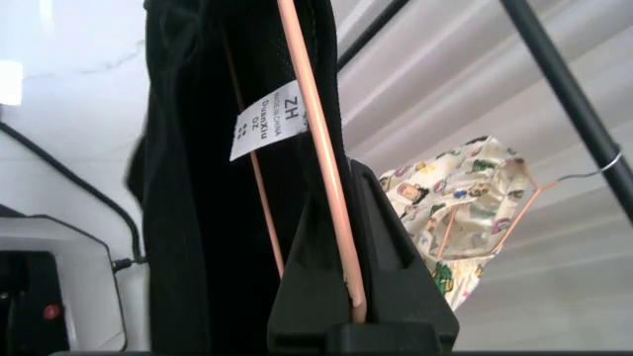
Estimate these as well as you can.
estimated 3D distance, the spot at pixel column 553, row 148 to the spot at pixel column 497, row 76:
25.9 cm
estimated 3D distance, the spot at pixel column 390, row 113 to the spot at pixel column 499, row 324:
80.6 cm
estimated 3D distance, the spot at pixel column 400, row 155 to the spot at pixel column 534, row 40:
84.5 cm
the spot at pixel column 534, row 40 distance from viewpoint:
39.8 cm
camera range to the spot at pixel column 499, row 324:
91.8 cm
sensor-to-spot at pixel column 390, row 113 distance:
126.4 cm
